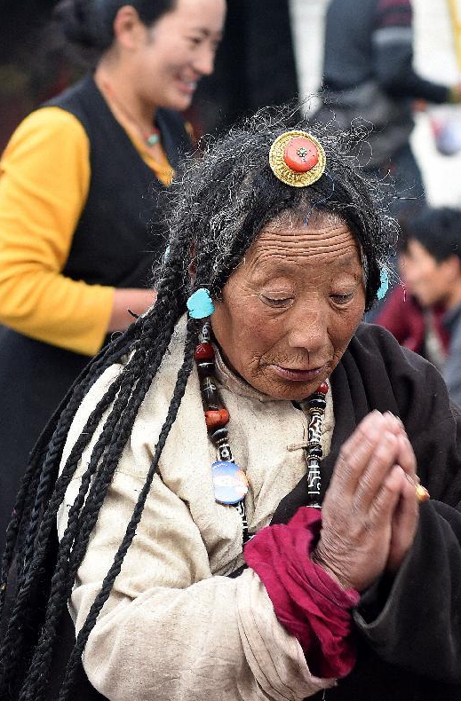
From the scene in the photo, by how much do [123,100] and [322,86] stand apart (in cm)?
166

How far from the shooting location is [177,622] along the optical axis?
151 inches

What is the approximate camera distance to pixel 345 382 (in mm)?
4710

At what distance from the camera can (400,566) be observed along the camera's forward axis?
12.7 ft

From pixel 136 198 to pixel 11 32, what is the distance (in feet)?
27.2

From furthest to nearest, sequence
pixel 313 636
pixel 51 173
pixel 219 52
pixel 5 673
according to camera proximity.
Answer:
pixel 219 52
pixel 51 173
pixel 5 673
pixel 313 636

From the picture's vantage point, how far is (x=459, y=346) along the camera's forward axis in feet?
31.8

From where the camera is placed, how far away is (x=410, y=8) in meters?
11.5

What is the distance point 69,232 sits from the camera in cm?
638

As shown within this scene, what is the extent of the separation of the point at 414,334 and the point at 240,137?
6.53 meters

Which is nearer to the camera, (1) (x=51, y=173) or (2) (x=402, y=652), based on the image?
(2) (x=402, y=652)

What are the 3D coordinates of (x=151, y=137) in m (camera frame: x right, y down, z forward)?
(-0.24, -0.65, 7.01)

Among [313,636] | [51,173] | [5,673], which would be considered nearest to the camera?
[313,636]

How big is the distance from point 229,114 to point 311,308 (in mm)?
9985

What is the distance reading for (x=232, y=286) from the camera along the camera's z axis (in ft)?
14.2

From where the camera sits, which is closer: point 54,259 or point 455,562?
point 455,562

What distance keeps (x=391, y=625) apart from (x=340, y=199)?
89 centimetres

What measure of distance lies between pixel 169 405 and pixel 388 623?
79cm

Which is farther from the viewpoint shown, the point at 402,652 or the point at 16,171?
the point at 16,171

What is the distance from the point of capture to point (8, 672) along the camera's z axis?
4.46 m

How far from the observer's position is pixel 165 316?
4571mm

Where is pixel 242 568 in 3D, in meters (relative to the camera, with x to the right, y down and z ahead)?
(0.02, 0.40, 4.20)

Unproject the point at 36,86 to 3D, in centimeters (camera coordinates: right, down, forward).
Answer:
(-125, -170, 1476)
